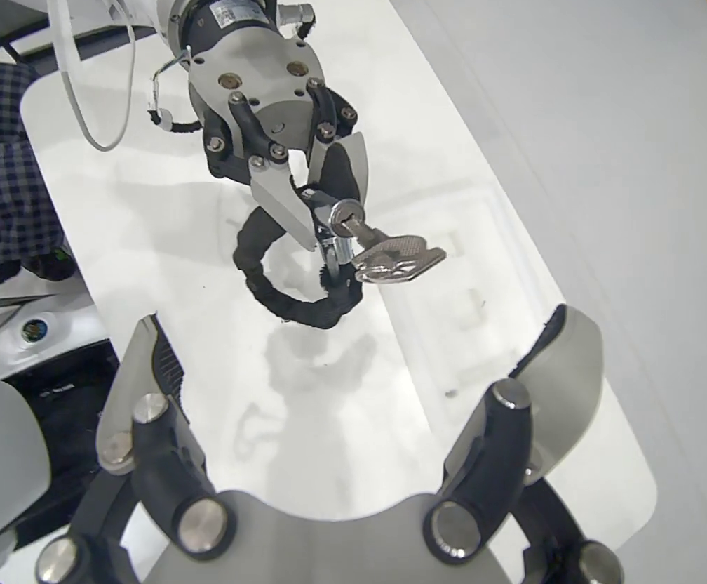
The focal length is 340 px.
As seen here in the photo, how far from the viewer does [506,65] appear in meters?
1.284

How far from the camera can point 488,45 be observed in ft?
4.208

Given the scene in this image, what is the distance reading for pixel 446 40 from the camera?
4.114 feet

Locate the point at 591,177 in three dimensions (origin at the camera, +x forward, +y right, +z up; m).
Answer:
(1.280, 0.919, 0.442)

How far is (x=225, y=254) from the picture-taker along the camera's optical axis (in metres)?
0.450

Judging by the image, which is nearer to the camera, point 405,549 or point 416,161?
point 405,549

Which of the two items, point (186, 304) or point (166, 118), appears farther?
point (186, 304)

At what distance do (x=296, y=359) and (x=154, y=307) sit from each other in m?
0.197

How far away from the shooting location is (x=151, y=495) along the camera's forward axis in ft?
0.202

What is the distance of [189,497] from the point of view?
6.1cm

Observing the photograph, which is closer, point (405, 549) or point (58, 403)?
point (405, 549)

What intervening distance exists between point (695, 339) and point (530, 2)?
5.016 feet

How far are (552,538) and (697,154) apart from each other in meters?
2.088

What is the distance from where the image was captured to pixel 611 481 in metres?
0.488

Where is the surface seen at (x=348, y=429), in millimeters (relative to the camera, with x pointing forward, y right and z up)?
(441, -9, -183)

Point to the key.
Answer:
(394,255)

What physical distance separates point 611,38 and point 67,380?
2.303m

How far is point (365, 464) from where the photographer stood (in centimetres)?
43.7
